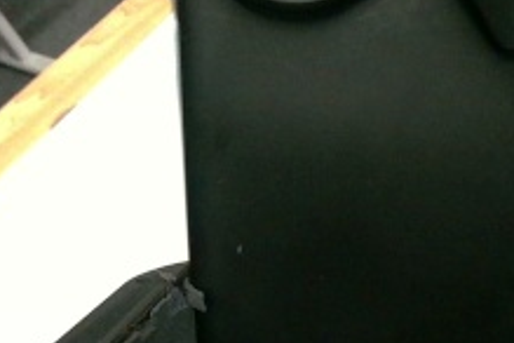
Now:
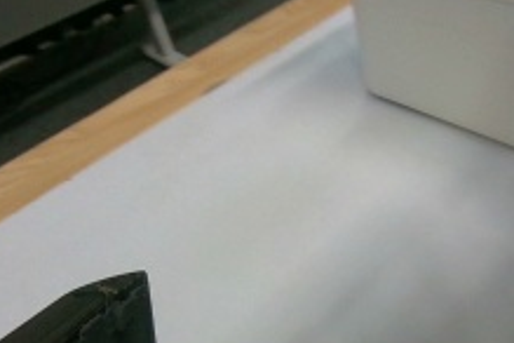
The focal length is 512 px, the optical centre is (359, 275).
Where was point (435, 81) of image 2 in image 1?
hidden
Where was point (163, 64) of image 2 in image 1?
[23, 70]
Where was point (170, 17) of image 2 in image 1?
[14, 14]
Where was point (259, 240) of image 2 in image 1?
hidden
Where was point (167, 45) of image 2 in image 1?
[21, 47]
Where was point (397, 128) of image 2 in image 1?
hidden
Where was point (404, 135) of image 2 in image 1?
hidden
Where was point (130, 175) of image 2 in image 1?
out of view
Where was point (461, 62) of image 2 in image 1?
hidden
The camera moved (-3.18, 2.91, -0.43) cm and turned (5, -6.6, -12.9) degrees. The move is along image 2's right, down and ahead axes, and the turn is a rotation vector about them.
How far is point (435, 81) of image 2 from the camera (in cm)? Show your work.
In image 1: hidden, so can't triangulate
Depth by eye ≈ 32.0 cm
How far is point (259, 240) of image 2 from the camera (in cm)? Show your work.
In image 1: hidden, so can't triangulate
Depth by eye ≈ 29.3 cm
